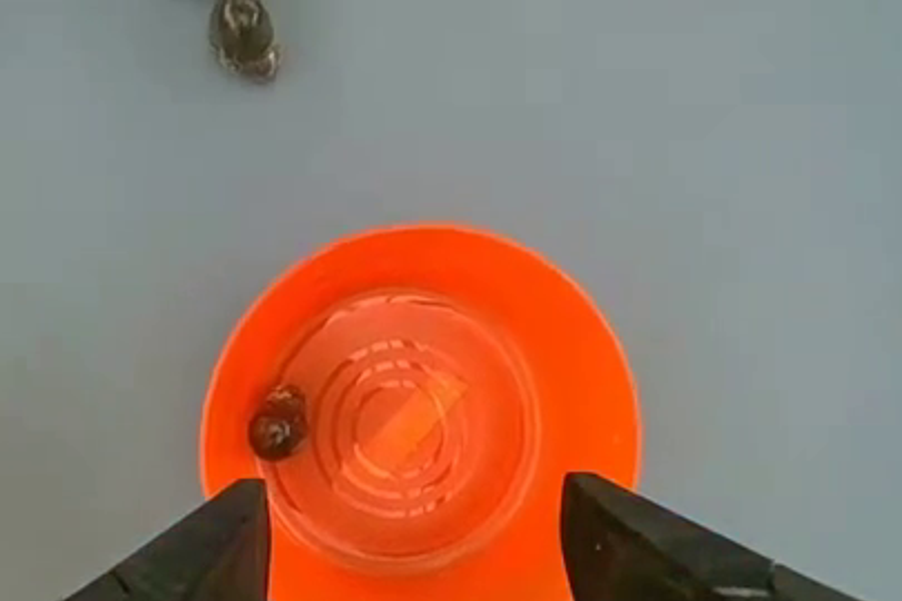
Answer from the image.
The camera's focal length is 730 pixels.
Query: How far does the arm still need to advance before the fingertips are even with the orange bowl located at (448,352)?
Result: 4.9 inches.
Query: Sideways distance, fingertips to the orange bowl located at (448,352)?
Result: Right 0.9 inches.
